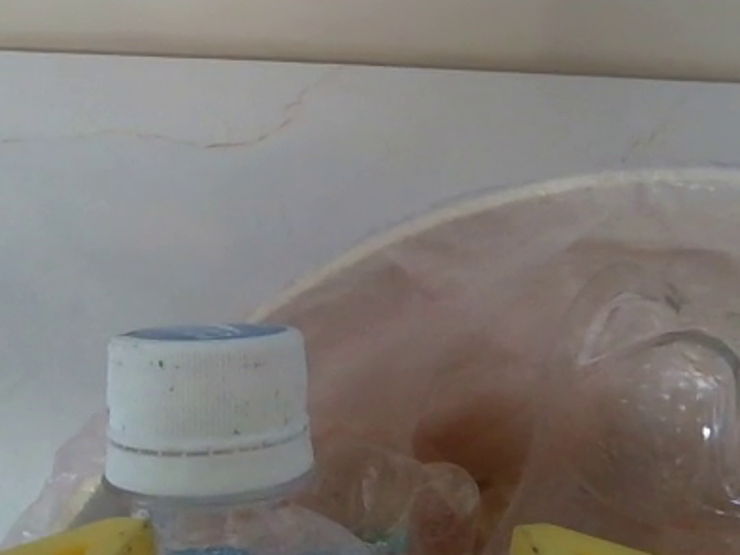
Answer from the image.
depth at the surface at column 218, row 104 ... 487 mm.
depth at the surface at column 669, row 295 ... 163 mm.
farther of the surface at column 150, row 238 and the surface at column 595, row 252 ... The surface at column 150, row 238.
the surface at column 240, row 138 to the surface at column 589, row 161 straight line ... 224 mm.
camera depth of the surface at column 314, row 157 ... 476 mm.
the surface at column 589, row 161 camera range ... 482 mm.
